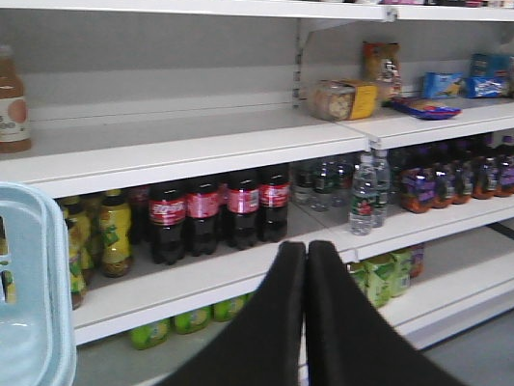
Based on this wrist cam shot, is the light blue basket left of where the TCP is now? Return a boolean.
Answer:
true
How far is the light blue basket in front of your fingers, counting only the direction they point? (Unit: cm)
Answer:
The forward distance from the fingertips along the gripper's axis to the light blue basket is 18cm.
